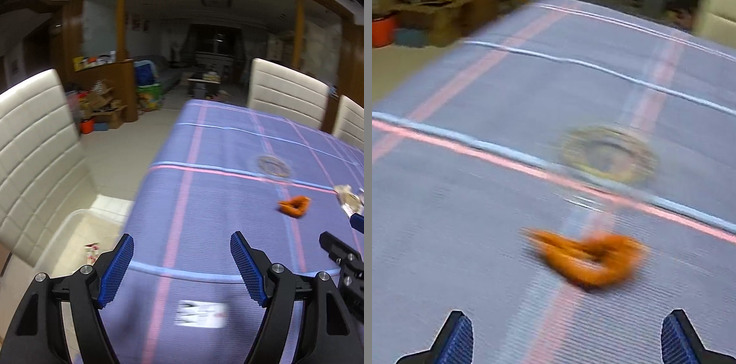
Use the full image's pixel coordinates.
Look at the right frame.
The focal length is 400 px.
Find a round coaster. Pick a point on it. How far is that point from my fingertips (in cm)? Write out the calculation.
Where the fingertips would meet: at (569, 334), depth ≈ 12.9 cm
Round coaster: at (610, 154), depth ≈ 28.1 cm
Forward = object depth − fingertip depth = 28.1 − 12.9 = 15.2 cm
Right of the fingertips ≈ 3.0 cm
Down from the fingertips ≈ -8.7 cm
Straight-line distance = √(forward² + right² + down²) = √(15.2² + 3.0² + (-8.7)²) = 17.8 cm
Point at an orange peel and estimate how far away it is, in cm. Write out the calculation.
Pixel: (590, 257)
Edges: (584, 289), (586, 237)
Apparent size = √((586 − 584)² + (289 − 237)²) = 52 px
True size ≈ 2.8 cm
Distance from the camera = focal length × true size / apparent size = 400 × 2.8 / 52 = 21.5 cm
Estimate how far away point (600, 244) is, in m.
0.207
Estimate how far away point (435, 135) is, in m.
0.273
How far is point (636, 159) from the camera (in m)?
0.281
